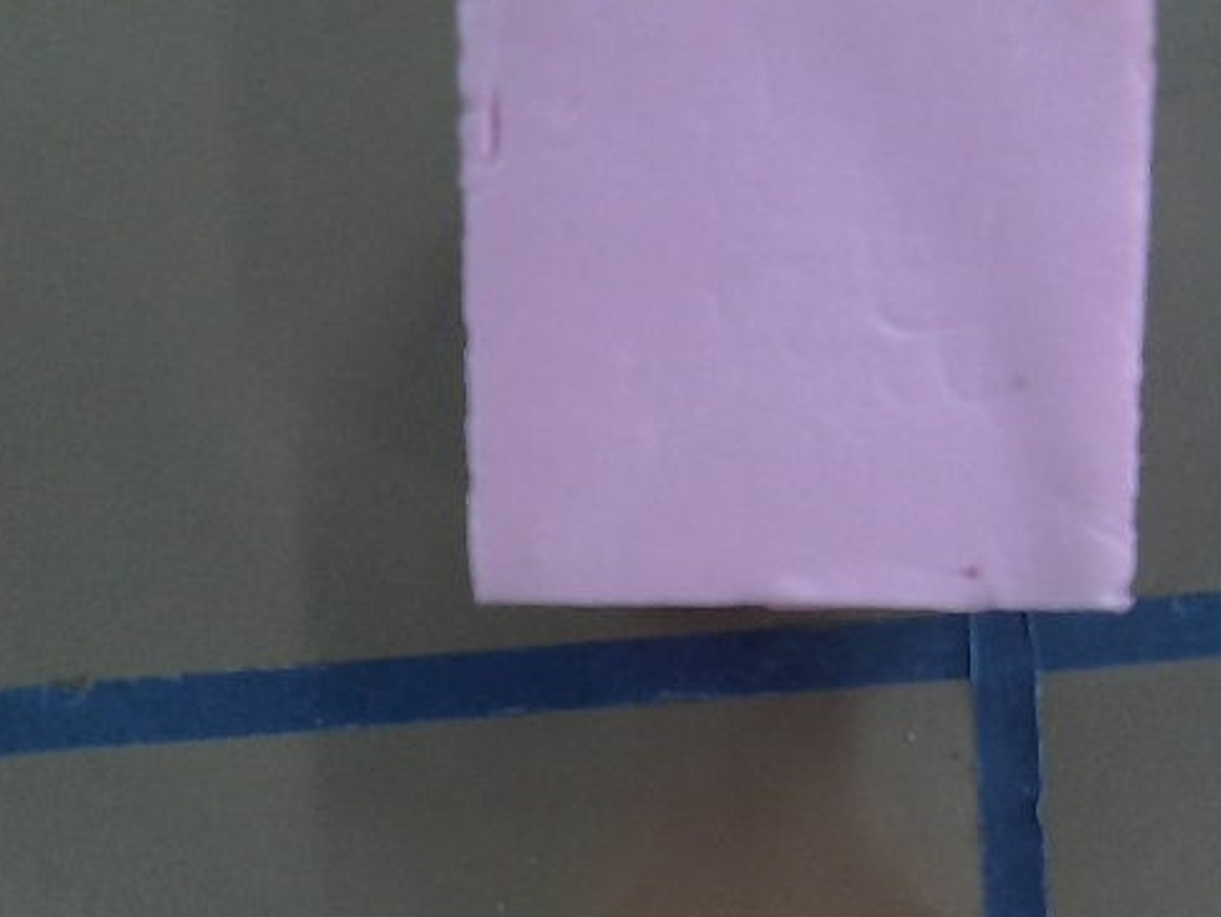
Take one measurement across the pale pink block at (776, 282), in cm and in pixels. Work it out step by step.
Real size ≈ 6.1 cm
Opposite edges: (467, 282), (1143, 282)
Size in the image = 1143 - 467 = 676 px
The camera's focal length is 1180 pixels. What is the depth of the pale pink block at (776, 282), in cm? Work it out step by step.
Depth = focal length · real size / size in the image = 1180 · 6.1 / 676 = 10.6 cm
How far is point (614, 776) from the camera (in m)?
0.169
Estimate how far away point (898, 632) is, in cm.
16.9
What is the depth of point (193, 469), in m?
0.161
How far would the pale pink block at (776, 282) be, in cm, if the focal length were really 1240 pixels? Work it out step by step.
Depth = focal length · real size / size in the image = 1240 · 6.1 / 676 = 11.2 cm
